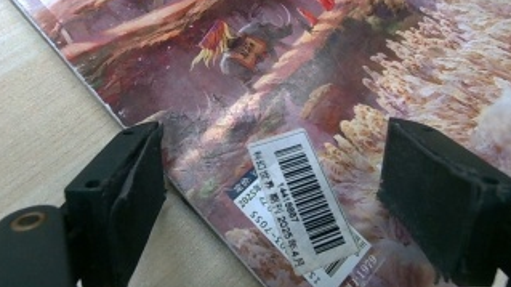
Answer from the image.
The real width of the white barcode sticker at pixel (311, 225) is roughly 20mm.
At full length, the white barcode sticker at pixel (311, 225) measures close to 40mm.
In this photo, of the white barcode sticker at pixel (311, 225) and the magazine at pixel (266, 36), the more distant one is the magazine.
